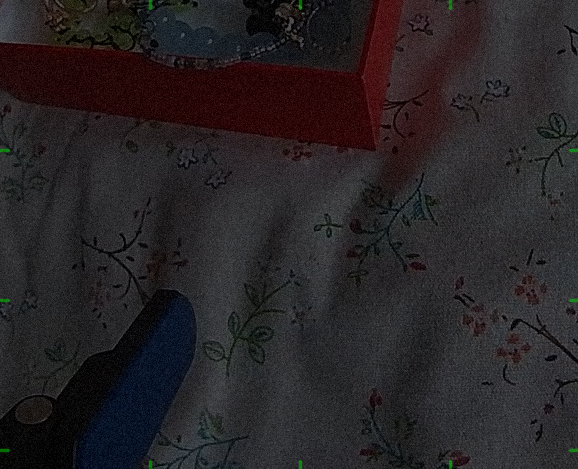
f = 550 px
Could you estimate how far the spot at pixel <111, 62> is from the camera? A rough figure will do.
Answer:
Somewhere near 18 cm.
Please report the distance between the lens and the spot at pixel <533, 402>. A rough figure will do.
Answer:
The camera is 16 cm from the spot at pixel <533, 402>.
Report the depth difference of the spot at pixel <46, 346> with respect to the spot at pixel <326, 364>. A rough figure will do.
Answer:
Close to 3 cm.
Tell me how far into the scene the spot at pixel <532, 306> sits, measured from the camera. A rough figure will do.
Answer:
17 cm from the camera.
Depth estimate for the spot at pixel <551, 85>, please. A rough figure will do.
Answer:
About 19 cm.
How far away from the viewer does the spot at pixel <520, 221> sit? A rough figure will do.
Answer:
18 cm, roughly.
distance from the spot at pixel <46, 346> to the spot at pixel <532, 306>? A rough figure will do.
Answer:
About 19 cm apart.
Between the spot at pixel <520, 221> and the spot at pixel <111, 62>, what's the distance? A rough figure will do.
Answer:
I'd say 15 cm.
